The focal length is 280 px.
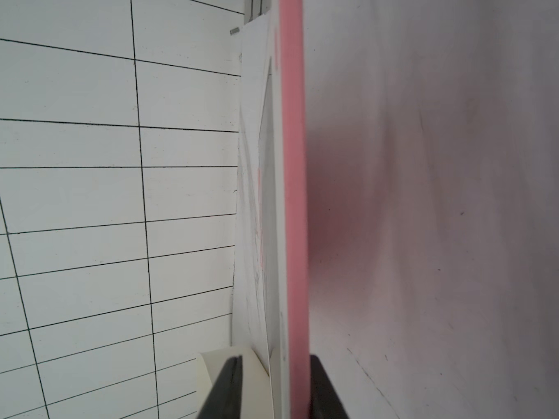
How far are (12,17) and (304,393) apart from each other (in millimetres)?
431

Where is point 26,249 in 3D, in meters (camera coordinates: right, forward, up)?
(-0.329, 0.347, -0.048)

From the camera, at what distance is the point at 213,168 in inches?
17.16

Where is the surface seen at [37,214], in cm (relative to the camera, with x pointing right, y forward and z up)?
(-30.9, 34.3, -0.6)

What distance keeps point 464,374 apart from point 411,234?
0.07 m

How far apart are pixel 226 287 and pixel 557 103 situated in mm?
482

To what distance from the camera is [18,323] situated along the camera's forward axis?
366 mm

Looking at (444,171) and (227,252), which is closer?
(444,171)

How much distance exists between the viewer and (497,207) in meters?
0.13

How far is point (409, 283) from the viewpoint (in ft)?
0.57

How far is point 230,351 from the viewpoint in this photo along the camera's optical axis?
15.48 inches

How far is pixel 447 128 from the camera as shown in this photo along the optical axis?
14.8 centimetres

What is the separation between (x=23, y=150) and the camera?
0.32 m

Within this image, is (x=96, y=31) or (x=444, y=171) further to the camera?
(x=96, y=31)

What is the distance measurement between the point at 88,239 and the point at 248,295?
9.38 inches

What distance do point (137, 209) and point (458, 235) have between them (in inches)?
15.51

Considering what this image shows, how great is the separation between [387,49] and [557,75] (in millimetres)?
90

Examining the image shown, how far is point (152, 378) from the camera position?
48.8 centimetres

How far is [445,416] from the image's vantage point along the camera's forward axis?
0.523 ft

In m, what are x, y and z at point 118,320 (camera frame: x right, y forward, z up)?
(-0.257, 0.430, -0.166)

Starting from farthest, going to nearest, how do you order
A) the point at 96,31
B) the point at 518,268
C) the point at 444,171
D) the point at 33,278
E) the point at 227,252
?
the point at 227,252 → the point at 33,278 → the point at 96,31 → the point at 444,171 → the point at 518,268

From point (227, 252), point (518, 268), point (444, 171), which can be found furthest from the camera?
point (227, 252)

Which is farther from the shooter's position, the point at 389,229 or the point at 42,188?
the point at 42,188
